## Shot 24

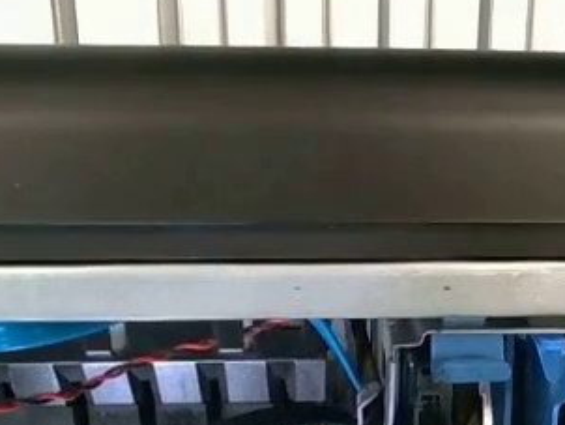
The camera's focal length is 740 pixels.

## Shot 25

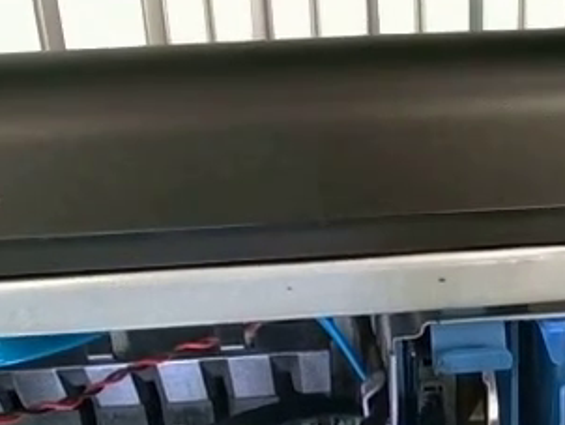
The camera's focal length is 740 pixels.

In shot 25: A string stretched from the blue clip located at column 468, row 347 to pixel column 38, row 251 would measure 8.6 cm.
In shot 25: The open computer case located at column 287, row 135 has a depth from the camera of 13.1 cm.
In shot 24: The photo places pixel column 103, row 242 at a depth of 14.0 cm.
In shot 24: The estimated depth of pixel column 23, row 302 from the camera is 14.3 cm.
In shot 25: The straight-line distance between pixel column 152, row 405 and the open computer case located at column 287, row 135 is 12.7 cm.
